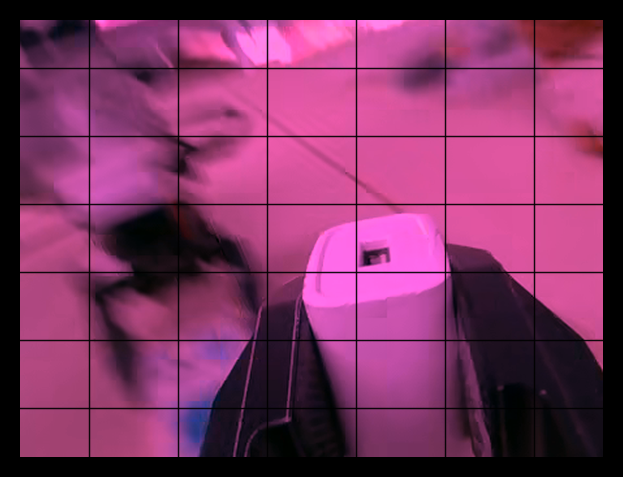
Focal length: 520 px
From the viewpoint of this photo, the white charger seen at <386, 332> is 7.0 cm away.
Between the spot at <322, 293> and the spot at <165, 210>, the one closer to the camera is the spot at <322, 293>.
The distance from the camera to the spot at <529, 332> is 6.2 cm.
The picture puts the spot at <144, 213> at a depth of 21.8 cm.
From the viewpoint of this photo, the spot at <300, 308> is 7.9 cm away.
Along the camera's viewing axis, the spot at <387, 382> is 7.2 cm out.
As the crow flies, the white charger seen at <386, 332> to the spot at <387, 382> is 0.8 cm.
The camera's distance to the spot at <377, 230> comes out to 8.1 cm.
